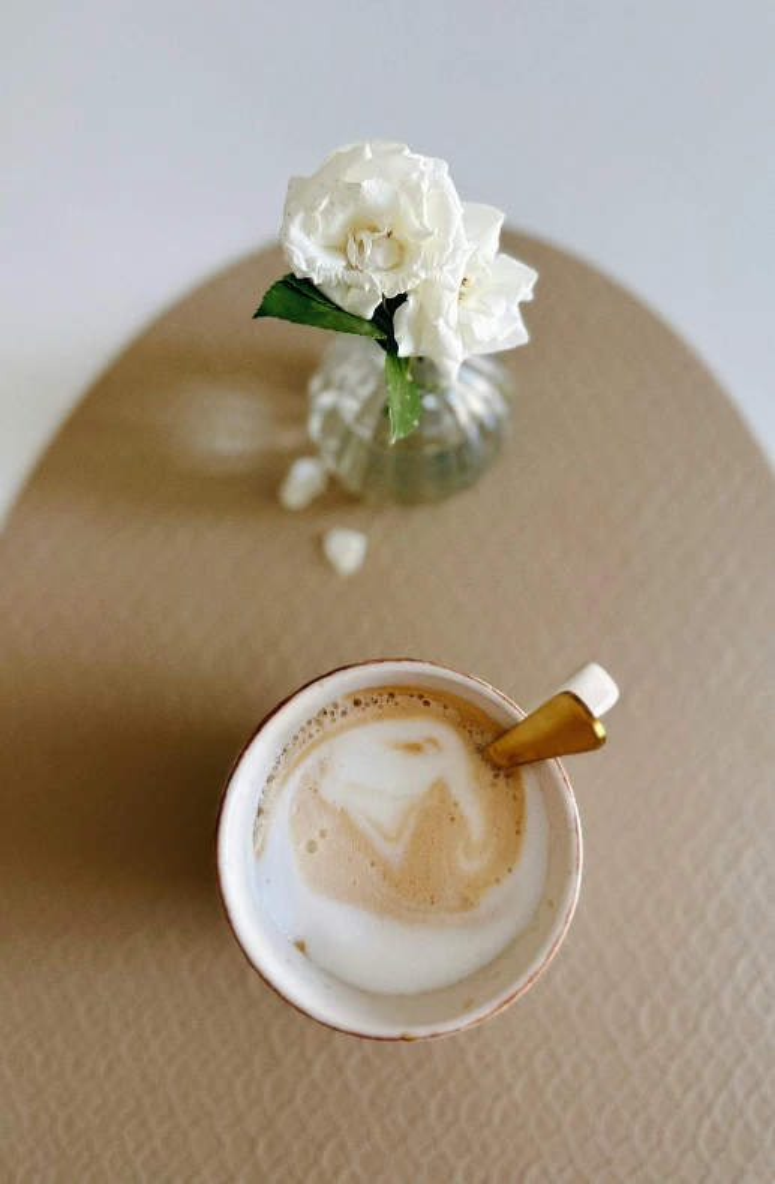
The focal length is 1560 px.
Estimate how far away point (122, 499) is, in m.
0.43
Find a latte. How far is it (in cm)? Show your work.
Location: (399, 840)
Edge pixels: (363, 693), (435, 986)
Apparent size = √((435 - 363)² + (986 - 693)²) = 302 px
Real size ≈ 7.6 cm
Depth = focal length × real size / apparent size = 1560 × 7.6 / 302 = 39.3 cm
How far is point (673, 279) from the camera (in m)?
0.45
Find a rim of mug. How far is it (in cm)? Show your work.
Location: (562, 913)
Edge pixels: (281, 700), (511, 1000)
Apparent size = √((511 - 281)² + (1000 - 700)²) = 378 px
Real size ≈ 8.7 cm
Depth = focal length × real size / apparent size = 1560 × 8.7 / 378 = 35.9 cm
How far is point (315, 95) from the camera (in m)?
0.46
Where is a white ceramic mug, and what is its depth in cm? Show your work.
Location: (320, 980)
Edge pixels: (266, 720), (496, 1010)
Apparent size = √((496 - 266)² + (1010 - 720)²) = 370 px
Real size ≈ 9.0 cm
Depth = focal length × real size / apparent size = 1560 × 9.0 / 370 = 37.9 cm
